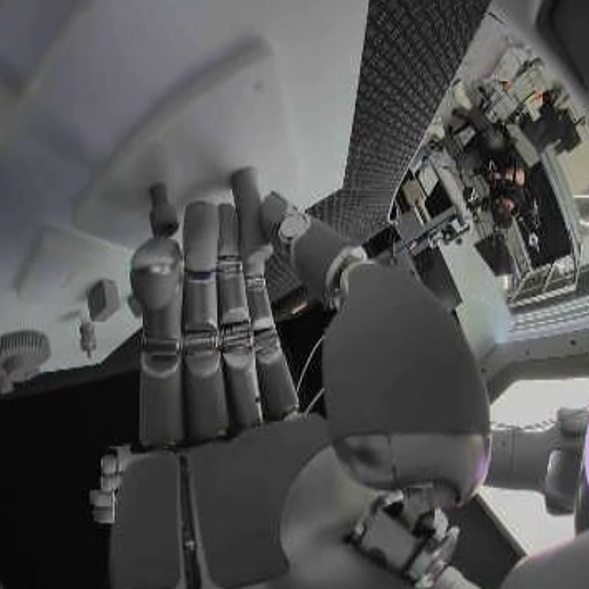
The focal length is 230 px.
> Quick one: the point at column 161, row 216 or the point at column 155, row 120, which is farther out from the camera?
The point at column 161, row 216.
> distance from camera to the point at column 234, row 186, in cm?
12.5cm.
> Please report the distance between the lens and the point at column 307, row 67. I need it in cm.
8.7cm.
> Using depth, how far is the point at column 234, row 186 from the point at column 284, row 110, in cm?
4.6cm.
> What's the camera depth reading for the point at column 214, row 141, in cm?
9.8cm.
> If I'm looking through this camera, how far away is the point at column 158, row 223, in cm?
9.2cm.
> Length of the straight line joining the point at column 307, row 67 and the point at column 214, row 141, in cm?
5.5cm.
